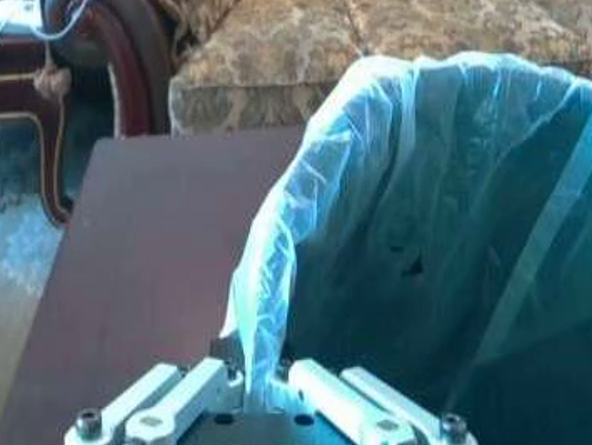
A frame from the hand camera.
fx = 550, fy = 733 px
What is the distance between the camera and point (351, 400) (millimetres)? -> 142 millimetres
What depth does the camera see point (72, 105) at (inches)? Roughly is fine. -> 58 inches
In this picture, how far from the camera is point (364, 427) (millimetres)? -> 132 millimetres
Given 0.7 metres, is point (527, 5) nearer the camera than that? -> no
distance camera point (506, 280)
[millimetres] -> 262 millimetres
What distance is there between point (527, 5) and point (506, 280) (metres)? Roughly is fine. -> 1.62 metres
